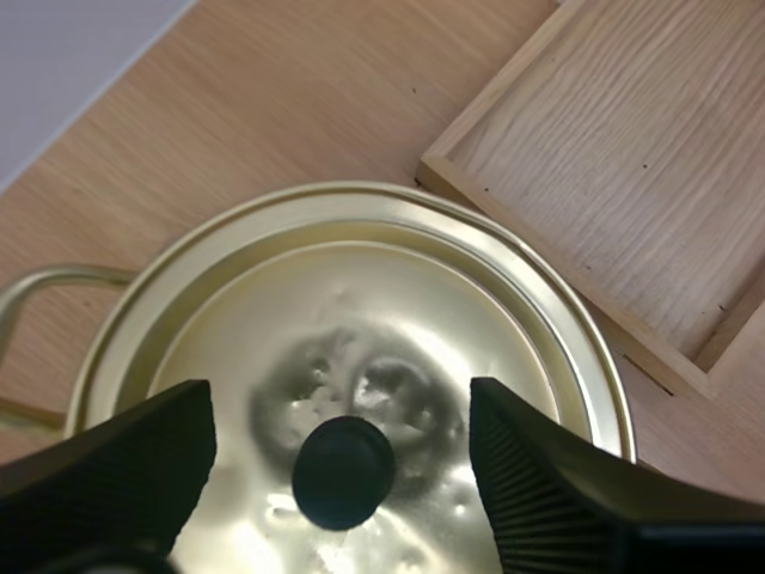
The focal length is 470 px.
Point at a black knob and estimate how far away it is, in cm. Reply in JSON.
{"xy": [344, 472], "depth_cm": 11.2}
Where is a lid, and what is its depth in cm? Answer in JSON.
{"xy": [395, 311], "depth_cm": 14.6}
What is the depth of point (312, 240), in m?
0.151
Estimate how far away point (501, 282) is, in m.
0.149
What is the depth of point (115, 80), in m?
0.229
